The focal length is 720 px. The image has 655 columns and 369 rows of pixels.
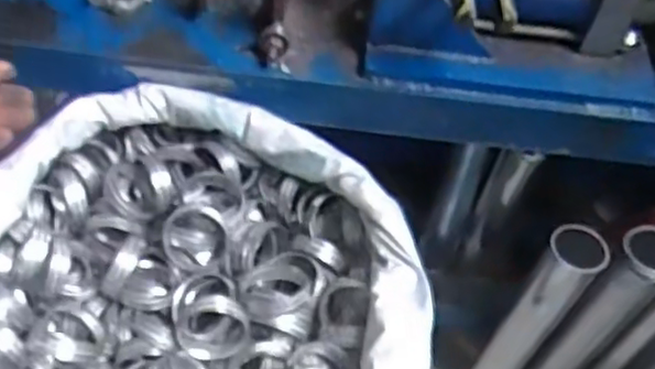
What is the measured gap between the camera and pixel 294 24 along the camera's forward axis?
707 mm

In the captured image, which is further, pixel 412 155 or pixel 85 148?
pixel 412 155

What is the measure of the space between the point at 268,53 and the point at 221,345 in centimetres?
25.5

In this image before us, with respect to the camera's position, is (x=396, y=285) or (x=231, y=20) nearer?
(x=396, y=285)

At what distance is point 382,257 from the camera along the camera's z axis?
560mm

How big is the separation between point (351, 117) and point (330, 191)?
0.090 metres

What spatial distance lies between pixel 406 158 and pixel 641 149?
31.2 cm

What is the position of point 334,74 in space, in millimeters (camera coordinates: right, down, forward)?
(5, -96, 638)

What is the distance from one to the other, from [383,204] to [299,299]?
0.330 feet

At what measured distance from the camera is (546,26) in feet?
2.174

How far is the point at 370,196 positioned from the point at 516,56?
196 millimetres

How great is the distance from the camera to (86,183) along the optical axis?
25.55 inches

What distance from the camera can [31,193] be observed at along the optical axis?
616 mm

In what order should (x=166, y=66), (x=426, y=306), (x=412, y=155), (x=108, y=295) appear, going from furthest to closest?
(x=412, y=155)
(x=166, y=66)
(x=108, y=295)
(x=426, y=306)

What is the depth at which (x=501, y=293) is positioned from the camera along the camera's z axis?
940 mm

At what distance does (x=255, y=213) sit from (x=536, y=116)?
0.259m

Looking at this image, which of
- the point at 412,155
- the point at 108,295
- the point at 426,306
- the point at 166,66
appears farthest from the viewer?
the point at 412,155

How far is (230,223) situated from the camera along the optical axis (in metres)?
0.610

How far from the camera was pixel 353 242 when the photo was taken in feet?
2.023

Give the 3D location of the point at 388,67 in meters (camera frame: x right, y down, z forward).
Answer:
(0.052, -0.103, 0.653)

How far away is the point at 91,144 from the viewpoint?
67.5cm

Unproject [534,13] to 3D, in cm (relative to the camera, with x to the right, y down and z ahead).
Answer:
(17.5, -14.6, 65.1)
